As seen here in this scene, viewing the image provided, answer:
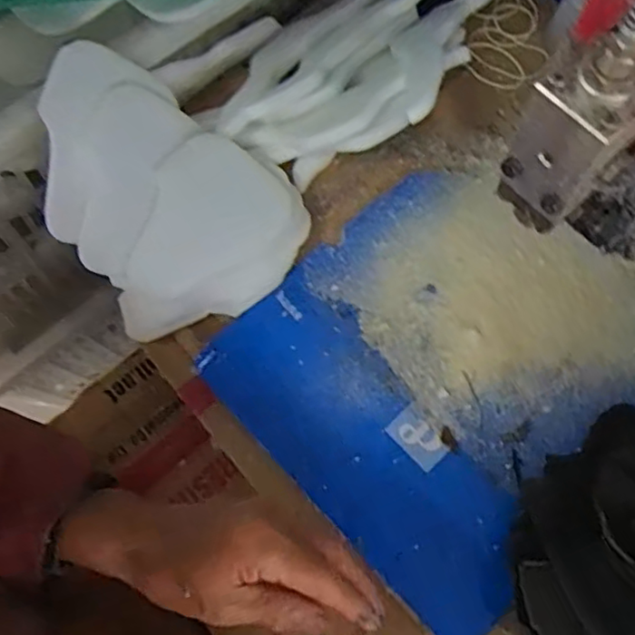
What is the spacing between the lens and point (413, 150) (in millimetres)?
573

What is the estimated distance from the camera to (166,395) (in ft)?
2.030

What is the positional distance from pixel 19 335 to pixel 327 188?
47.1 cm

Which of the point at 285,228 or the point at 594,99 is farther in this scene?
the point at 285,228

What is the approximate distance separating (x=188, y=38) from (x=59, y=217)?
199 mm

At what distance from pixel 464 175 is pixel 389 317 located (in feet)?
0.495

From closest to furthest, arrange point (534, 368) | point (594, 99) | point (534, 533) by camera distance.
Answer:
point (594, 99) < point (534, 533) < point (534, 368)

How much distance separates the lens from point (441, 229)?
0.548 metres

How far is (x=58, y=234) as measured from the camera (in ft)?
1.554

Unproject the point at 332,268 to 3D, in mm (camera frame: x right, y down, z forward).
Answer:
(13, -41, 543)

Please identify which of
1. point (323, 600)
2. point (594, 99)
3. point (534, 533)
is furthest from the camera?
point (534, 533)

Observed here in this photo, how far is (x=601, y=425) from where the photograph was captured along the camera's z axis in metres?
0.472

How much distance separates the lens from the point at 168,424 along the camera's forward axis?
60.2 centimetres

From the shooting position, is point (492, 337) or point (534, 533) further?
point (492, 337)

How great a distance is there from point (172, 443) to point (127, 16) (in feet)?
1.205

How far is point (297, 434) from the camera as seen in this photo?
0.504 meters

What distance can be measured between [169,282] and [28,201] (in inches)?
8.63

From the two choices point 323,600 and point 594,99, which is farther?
point 323,600

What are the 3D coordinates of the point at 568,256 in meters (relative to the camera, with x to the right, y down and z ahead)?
(0.210, -0.051, 0.532)

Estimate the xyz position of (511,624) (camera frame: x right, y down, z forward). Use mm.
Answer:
(138, 219, 454)

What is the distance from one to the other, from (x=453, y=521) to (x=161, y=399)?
298 millimetres

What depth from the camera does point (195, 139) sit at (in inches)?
20.44

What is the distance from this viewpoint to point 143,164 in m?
0.494
